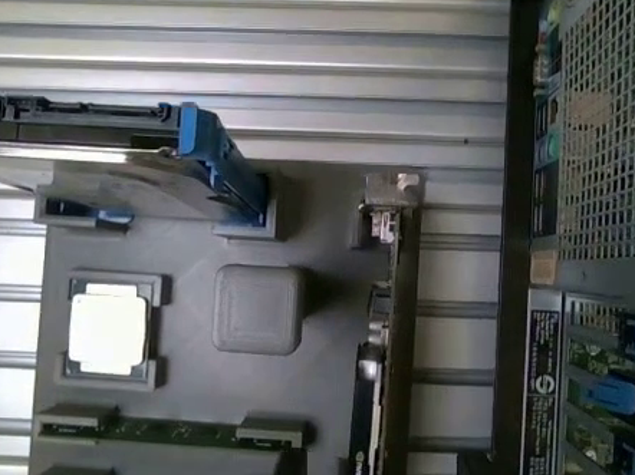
Question: In the actual world, the slatted desk at pixel (243, 45) is how far from the gpu at pixel (382, 333)? I need it in inches.
Answer: 7.7 in

Question: Is the grey holder at pixel (187, 389) more remote from the camera than the spot at pixel (377, 401)?
Answer: Yes

Question: what is distance of the slatted desk at pixel (243, 45) to the camera
I need it in inches.
Answer: 13.4 in

Question: How far off is the gpu at pixel (382, 333) from whoever took this picture? I need it in inches.
Answer: 9.8 in

Question: Camera distance of the spot at pixel (300, 386)? I need it in inches.
Answer: 12.6 in

Question: Camera-to-spot at pixel (355, 392) range? I need it in inches.
Answer: 9.8 in

Question: How far away from the viewer does the spot at pixel (303, 267) sit? I need it in inches.
Answer: 12.8 in

